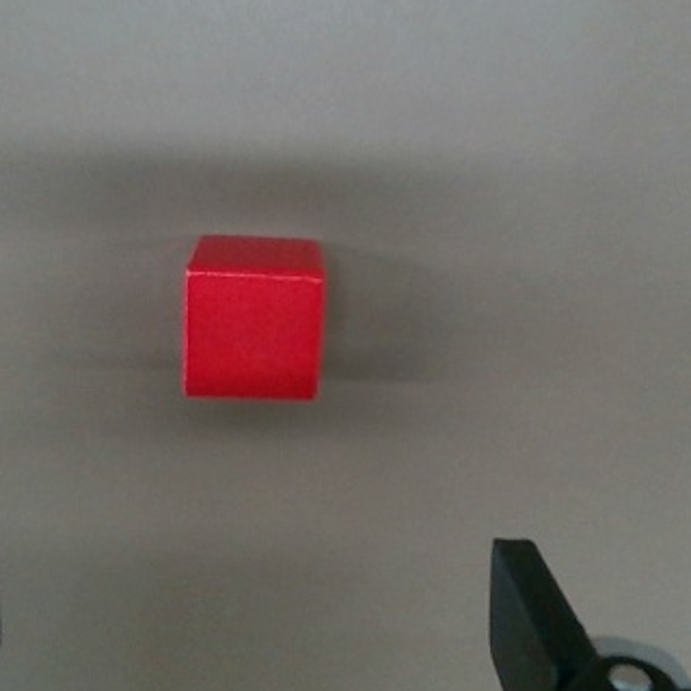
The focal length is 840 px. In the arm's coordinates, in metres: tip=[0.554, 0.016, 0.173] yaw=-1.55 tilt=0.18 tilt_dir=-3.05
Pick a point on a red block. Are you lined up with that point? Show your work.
Red block: pixel (251, 320)
Where the gripper would land: (263, 319)
Gap right in the picture ≈ -0.004 m
Gap up in the picture ≈ 0.000 m
Picture right, in the arm's axes = (cos(yaw), sin(yaw)) = (cos(-1.55), sin(-1.55)) = (0.021, -1.000)
Picture up, in the arm's axes = (-sin(yaw), cos(yaw)) = (1.000, 0.021)
Move = gap right · picture right + gap up · picture up = -0.004 · (0.021, -1.000) + 0.000 · (1.000, 0.021) = (0.000, 0.004) m
New position = tip + move = (0.554, 0.016) + (0.000, 0.004) = (0.554, 0.020) m
Distance to move = √(0.000² + 0.004²) = 0.004 m
Lined up (within 0.02 m)? 0.004 < 0.02, so yes
